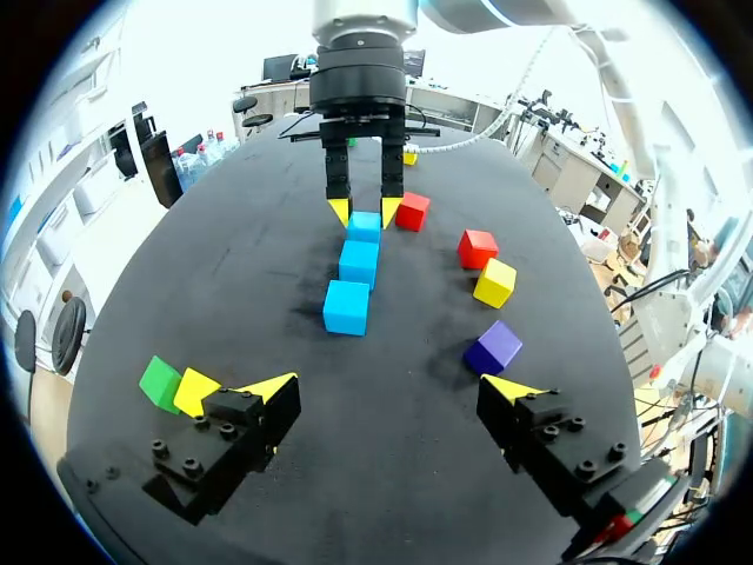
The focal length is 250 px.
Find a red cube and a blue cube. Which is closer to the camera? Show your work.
Red cube: pixel (477, 247), depth ≈ 23.1 cm
Blue cube: pixel (346, 303), depth ≈ 17.5 cm
Depths: 17.5 < 23.1
Closer to the camera: blue cube
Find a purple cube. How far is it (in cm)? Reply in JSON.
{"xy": [492, 352], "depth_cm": 16.2}
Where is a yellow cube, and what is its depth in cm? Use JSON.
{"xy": [495, 285], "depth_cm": 20.7}
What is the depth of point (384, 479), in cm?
12.7
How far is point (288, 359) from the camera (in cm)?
17.2
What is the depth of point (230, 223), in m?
0.260
